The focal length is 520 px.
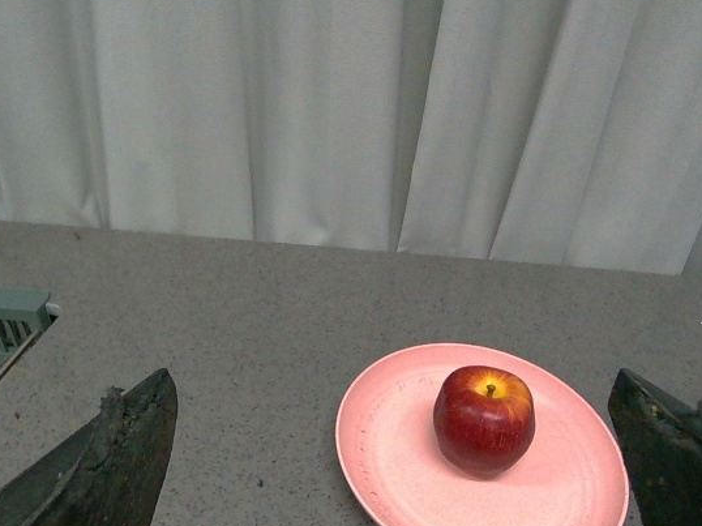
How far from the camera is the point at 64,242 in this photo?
0.70 m

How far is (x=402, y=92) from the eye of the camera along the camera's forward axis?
633 mm

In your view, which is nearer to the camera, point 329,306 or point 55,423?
point 55,423

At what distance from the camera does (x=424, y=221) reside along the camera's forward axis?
2.289ft

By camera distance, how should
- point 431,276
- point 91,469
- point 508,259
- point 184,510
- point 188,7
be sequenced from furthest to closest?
point 508,259 > point 431,276 > point 188,7 > point 184,510 > point 91,469

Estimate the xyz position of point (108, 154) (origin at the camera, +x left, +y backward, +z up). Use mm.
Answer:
(320, -686, 143)

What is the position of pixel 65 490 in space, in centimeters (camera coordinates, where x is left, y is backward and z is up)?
(3.7, -6.5, -2.9)

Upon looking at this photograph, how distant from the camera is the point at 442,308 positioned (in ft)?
2.02

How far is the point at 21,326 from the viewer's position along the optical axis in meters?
0.58

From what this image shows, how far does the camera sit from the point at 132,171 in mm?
696

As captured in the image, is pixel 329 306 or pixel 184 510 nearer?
pixel 184 510

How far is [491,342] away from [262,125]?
0.38 metres

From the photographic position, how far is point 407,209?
0.69 meters

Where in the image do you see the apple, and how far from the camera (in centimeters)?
(483, 419), 37.1 centimeters

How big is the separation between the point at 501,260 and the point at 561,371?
0.730 feet

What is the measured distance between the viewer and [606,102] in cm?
60.5

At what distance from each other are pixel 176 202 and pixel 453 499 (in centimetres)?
52.5

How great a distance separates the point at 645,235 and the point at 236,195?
54.6 cm
